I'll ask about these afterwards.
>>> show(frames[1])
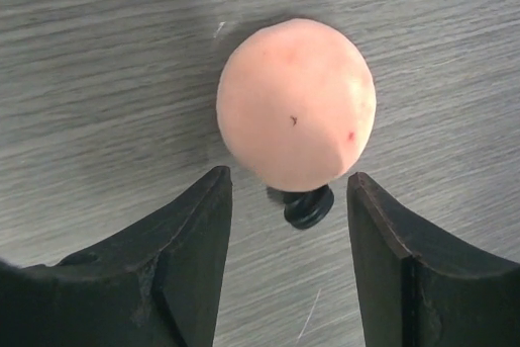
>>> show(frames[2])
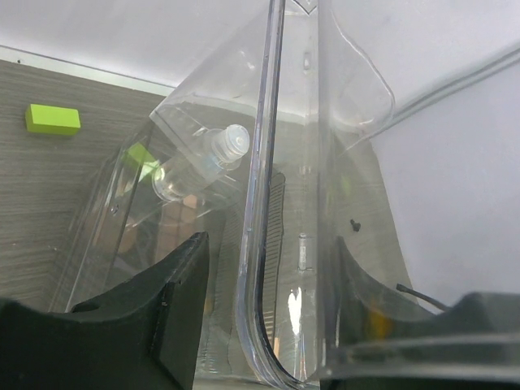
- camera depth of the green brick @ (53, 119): 39.6 centimetres
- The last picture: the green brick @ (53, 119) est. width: 3.1 centimetres
